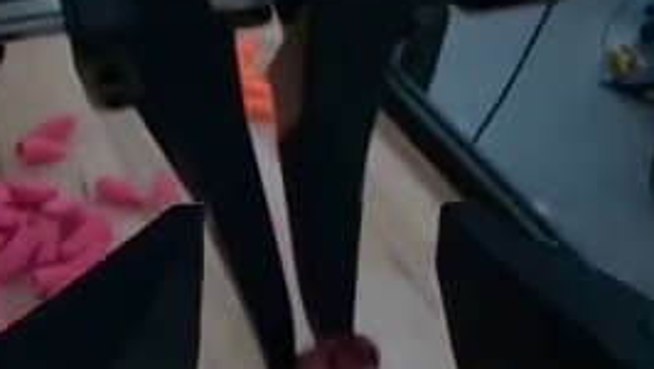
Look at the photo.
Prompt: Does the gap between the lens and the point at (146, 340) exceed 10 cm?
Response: no

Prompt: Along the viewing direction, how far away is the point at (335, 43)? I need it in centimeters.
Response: ~15.5 cm

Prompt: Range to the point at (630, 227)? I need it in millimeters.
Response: ~2035 mm

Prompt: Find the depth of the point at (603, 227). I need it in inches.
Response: ~79.0 in

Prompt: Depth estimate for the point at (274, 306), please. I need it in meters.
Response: ~0.160 m

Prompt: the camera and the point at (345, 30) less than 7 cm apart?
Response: no

